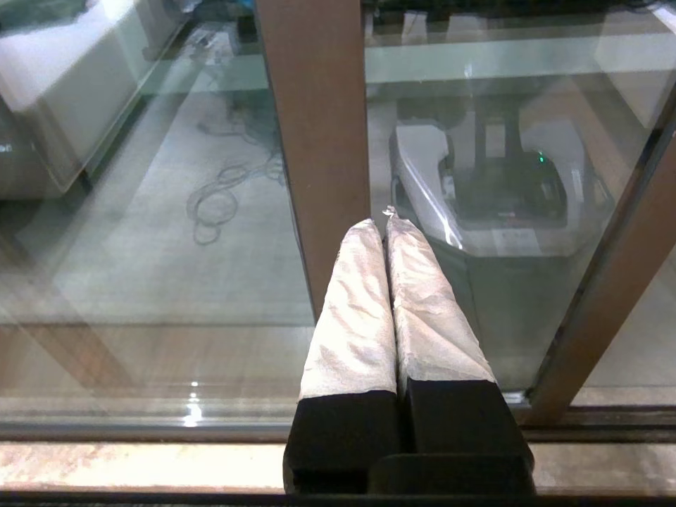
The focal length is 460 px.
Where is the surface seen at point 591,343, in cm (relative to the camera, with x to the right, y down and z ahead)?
(44.5, 16.0, 79.1)

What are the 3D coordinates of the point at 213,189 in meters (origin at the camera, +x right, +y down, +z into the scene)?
(-0.158, -0.080, 0.578)

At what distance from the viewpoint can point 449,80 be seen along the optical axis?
0.47 metres

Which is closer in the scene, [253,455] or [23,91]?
[23,91]

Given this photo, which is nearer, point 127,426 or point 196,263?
point 196,263

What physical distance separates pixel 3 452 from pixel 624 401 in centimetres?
152.9

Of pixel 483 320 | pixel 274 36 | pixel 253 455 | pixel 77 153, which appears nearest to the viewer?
pixel 274 36

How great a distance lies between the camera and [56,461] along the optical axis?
1117 mm

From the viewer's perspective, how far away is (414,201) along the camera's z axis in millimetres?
585

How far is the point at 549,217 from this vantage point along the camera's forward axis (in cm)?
59.9

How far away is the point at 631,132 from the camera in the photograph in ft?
1.63

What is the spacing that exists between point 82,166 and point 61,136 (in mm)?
44

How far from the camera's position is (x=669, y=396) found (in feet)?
3.29

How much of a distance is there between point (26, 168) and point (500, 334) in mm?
761

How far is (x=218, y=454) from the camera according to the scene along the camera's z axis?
109.4cm

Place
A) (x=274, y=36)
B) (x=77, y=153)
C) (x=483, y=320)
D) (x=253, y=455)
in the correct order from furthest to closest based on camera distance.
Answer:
(x=253, y=455), (x=483, y=320), (x=77, y=153), (x=274, y=36)

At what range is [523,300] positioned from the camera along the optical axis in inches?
28.92

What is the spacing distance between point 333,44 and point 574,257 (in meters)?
0.47

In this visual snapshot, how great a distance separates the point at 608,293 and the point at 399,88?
46.9 cm

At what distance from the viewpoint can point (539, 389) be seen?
93.7cm

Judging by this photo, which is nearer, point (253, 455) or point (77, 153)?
point (77, 153)

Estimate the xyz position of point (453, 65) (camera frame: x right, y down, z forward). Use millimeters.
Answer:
(115, -187, 454)

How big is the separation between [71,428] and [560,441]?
1.19 metres
